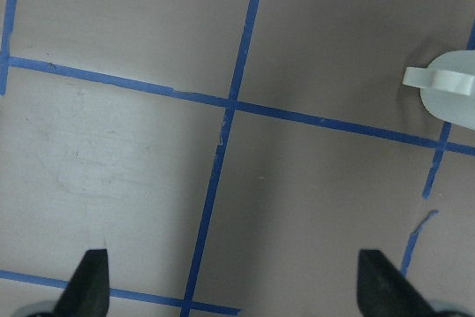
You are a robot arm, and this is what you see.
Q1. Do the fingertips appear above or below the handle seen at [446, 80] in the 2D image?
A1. In the 2D image, the fingertips are below the handle seen at [446, 80].

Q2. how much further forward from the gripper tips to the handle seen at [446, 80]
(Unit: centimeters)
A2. It's 21.4cm.

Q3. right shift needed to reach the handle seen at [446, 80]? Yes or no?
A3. Yes

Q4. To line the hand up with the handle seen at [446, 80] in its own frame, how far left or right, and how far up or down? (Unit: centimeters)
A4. Shift 20.7cm to the right and 6.3cm up.

